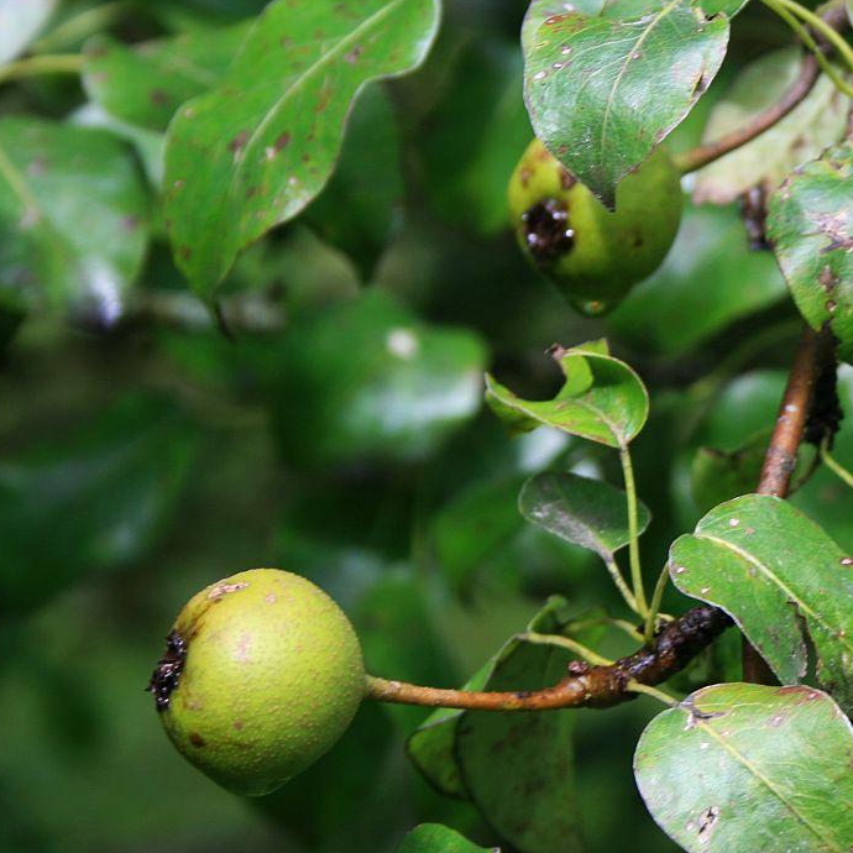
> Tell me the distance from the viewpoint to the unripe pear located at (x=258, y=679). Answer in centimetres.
Close to 34.5 centimetres.
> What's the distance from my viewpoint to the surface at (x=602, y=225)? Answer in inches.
I'd say 15.6 inches.
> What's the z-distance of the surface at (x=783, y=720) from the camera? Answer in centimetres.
The depth is 33.4 centimetres.
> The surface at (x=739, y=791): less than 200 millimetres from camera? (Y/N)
N
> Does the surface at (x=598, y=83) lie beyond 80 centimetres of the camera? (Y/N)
N
